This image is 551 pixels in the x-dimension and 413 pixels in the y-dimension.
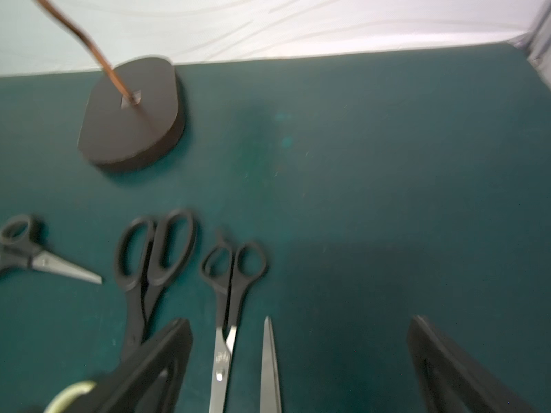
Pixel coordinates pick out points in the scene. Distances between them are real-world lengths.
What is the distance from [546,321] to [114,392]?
9.52 inches

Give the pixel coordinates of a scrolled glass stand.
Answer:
(131,118)

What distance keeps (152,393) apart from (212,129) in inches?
10.54

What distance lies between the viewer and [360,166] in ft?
0.79

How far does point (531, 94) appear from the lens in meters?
0.26

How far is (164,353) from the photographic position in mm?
85

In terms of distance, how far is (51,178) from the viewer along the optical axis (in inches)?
11.75

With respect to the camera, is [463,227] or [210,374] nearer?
[210,374]

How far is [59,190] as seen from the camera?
28.5 cm

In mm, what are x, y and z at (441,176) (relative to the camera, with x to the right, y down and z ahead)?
(163, -27, 219)

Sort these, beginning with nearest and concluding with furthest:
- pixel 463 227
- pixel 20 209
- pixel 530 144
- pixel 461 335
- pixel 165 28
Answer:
pixel 461 335, pixel 463 227, pixel 530 144, pixel 20 209, pixel 165 28

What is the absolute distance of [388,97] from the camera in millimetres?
293

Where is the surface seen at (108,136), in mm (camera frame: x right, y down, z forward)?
(-203, -80, 294)

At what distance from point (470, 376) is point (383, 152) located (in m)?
0.22

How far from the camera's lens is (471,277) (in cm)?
16.8

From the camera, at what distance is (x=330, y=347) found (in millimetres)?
158

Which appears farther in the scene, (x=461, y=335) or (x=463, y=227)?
(x=463, y=227)

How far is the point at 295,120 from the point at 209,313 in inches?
8.81
